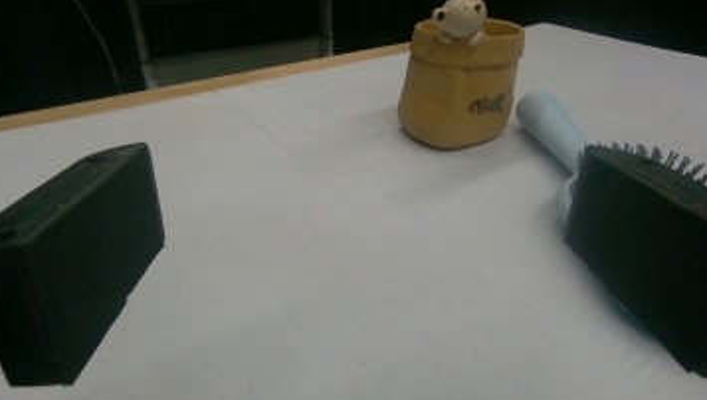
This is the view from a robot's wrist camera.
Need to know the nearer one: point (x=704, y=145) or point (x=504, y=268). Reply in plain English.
Point (x=504, y=268) is the nearer one.
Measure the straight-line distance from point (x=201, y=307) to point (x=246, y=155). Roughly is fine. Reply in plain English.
14cm or so.
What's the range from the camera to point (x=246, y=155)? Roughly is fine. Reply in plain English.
Estimated at 30cm.
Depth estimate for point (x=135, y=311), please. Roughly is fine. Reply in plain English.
It's 18cm away.
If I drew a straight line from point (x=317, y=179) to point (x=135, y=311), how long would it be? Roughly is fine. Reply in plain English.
I get 13cm.
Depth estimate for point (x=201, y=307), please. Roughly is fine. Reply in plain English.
Maybe 18cm.
